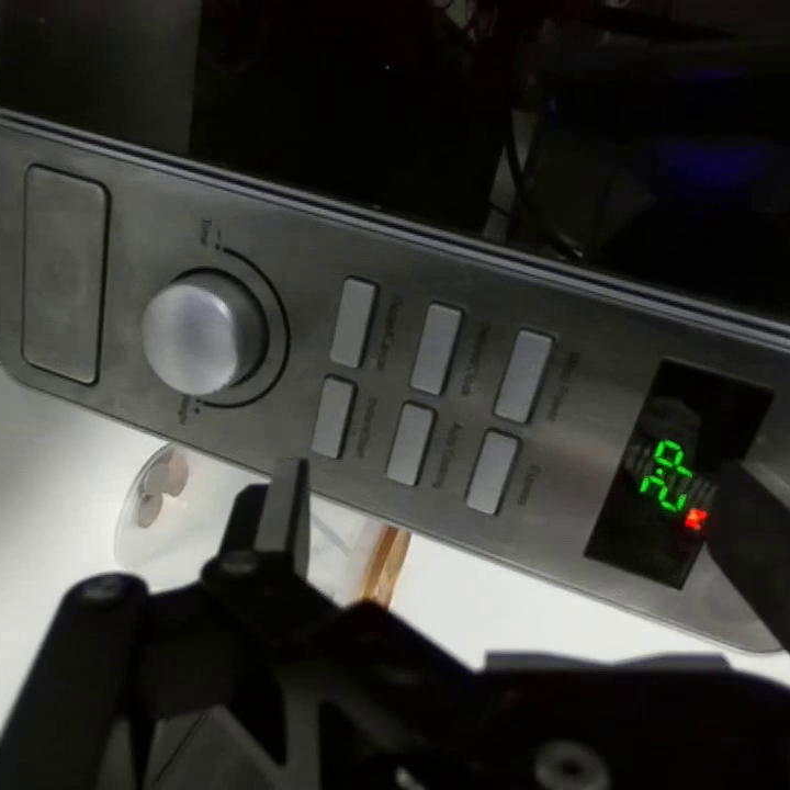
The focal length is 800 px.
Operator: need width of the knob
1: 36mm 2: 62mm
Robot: 1
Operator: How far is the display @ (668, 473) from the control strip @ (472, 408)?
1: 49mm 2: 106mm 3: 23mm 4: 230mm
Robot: 1
